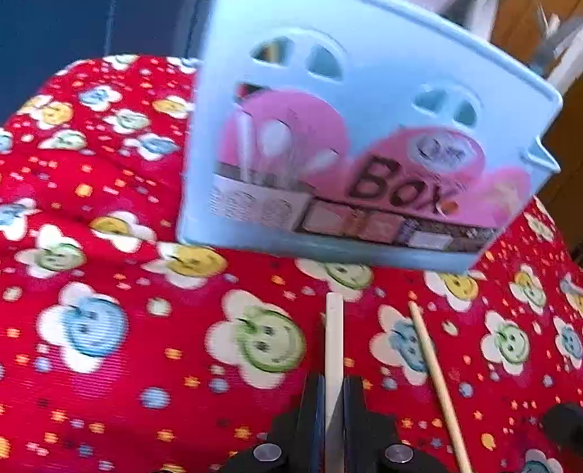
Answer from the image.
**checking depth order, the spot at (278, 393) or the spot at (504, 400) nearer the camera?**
spot at (278, 393)

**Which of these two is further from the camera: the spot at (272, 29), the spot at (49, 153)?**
spot at (49, 153)

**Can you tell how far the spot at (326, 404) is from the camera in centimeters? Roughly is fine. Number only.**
10

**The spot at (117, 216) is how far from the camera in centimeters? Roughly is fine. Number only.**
19

